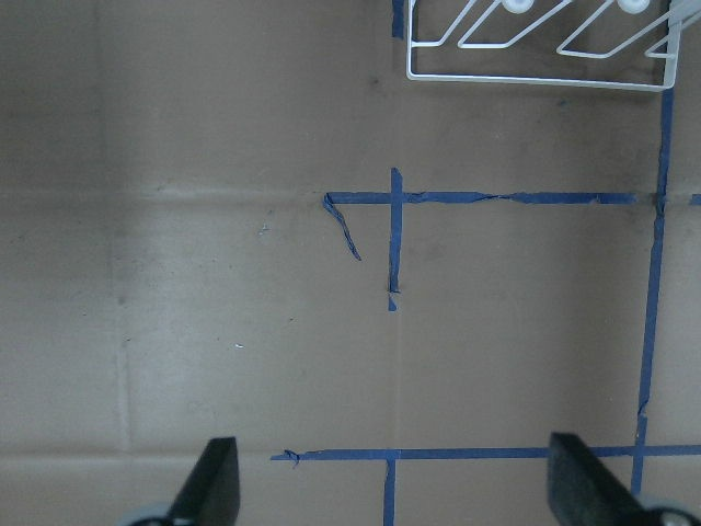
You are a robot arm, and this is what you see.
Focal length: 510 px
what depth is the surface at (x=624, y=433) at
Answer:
The camera is 48.7 cm from the surface at (x=624, y=433).
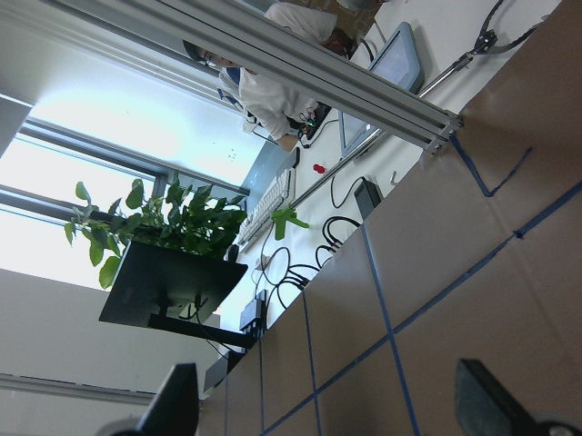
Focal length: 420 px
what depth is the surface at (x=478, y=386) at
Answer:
The camera is 12.6 cm from the surface at (x=478, y=386).
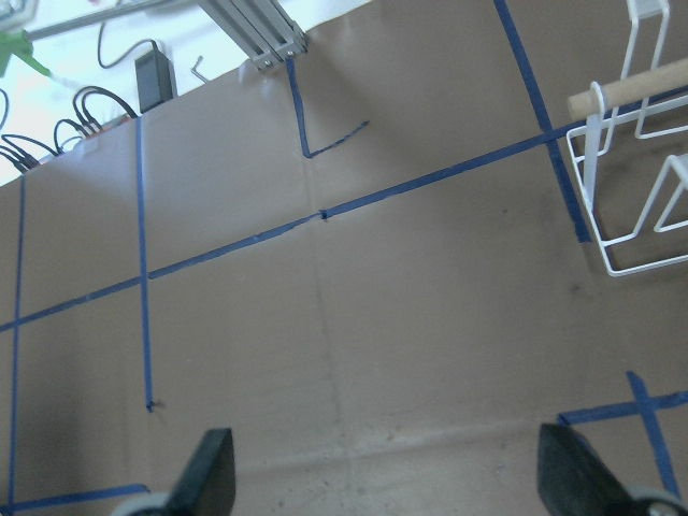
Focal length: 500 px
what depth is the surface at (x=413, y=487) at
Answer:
The camera is 43.3 cm from the surface at (x=413, y=487).
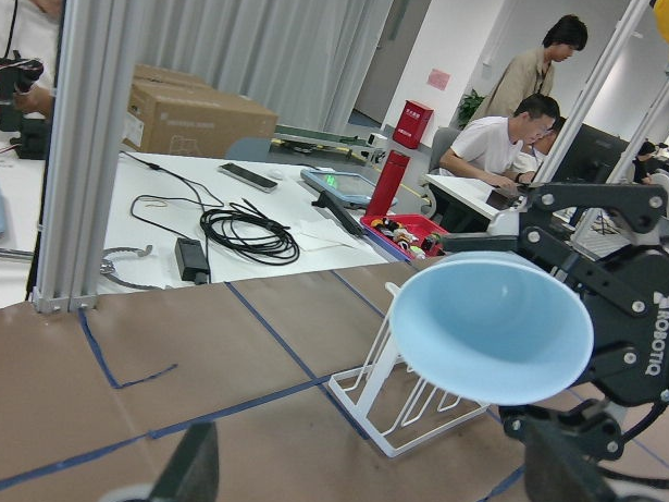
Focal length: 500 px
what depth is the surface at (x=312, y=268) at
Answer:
The camera is 113.1 cm from the surface at (x=312, y=268).
